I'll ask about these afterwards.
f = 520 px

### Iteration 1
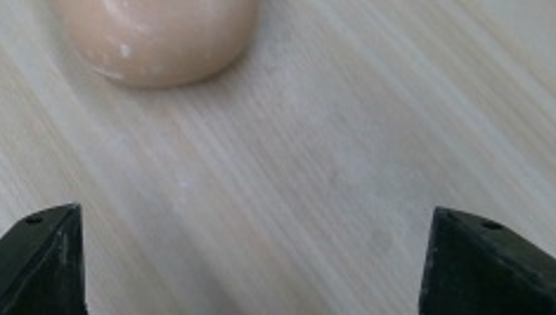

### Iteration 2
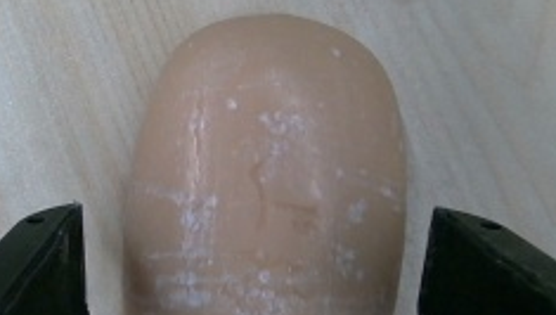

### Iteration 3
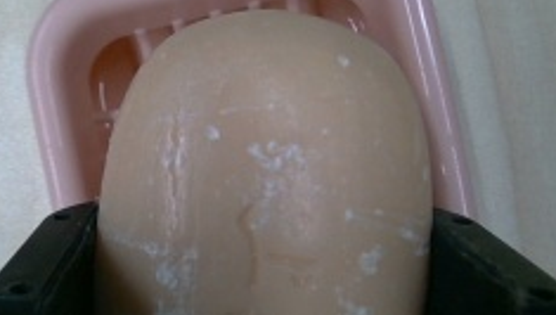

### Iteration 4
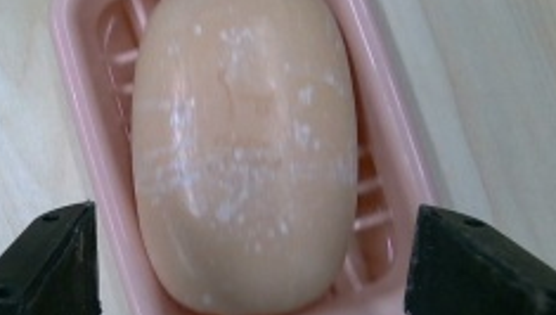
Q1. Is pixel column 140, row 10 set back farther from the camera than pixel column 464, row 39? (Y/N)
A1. N.

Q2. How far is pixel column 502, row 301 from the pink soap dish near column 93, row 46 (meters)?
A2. 0.115

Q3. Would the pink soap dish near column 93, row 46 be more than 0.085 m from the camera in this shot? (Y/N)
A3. Y.

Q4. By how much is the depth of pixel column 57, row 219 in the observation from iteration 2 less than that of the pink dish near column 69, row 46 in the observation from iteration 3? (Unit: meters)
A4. 0.022

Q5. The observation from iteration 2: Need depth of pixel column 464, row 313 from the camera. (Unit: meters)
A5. 0.087

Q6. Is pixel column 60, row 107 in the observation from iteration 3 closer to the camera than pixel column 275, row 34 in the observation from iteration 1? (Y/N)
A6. Y.

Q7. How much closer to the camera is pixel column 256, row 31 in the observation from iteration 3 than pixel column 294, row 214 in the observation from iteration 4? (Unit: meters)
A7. 0.042

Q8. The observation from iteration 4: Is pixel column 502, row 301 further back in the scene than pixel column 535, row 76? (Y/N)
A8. N.

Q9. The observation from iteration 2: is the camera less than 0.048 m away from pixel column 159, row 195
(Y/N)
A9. N.

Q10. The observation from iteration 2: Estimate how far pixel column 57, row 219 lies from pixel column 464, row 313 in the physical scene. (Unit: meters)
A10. 0.069

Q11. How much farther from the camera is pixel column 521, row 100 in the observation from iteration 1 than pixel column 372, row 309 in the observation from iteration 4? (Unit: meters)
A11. 0.028

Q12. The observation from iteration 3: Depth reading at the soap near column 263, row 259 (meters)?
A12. 0.073

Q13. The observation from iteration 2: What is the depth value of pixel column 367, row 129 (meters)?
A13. 0.106

